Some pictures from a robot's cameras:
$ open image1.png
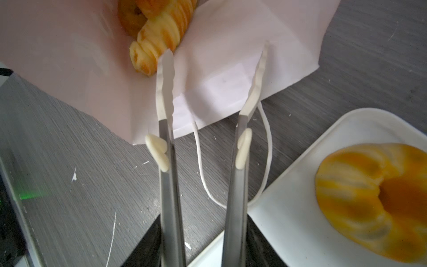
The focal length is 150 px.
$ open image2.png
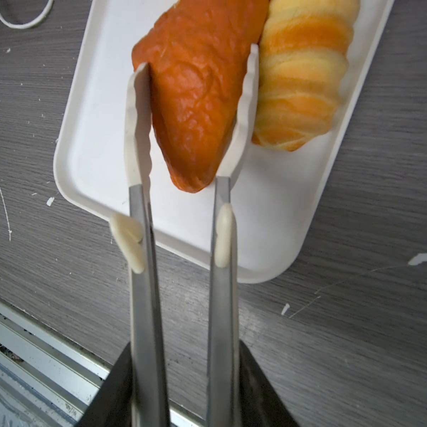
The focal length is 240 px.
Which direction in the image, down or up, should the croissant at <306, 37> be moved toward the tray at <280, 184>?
down
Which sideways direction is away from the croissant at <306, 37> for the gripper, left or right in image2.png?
left
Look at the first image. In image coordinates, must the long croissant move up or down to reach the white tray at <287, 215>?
down
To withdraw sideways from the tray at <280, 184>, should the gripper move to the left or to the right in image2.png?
left
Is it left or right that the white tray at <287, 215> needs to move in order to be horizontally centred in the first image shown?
left
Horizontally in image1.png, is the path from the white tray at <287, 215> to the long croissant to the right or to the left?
left
